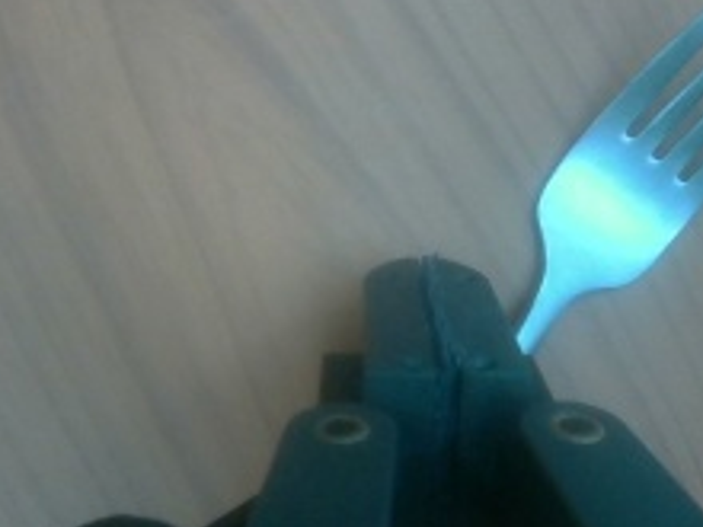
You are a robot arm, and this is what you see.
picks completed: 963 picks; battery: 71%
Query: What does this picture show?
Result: It shows a closed dark gripper above a pale wood-grain surface, with a metal fork lying to the right.
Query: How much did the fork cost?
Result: Can't tell from the photo.
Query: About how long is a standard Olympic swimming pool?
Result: An Olympic swimming pool is 50 metres long.
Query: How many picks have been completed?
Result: 963 picks have been completed.
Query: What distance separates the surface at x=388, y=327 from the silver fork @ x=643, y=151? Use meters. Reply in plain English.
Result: Straight-line distance, the surface at x=388, y=327 to the silver fork @ x=643, y=151: 0.066 m.
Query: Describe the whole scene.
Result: A dark gripper with its jaws together reaches in from the bottom of the view, over a pale surface with a wood grain. To the right lies a shiny metal fork, its tines running out of the picture at the upper right. The rest of the surface in view is bare.
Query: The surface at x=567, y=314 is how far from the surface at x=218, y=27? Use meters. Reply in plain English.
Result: Going straight from the surface at x=218, y=27 to the surface at x=567, y=314 covers 0.075 m.
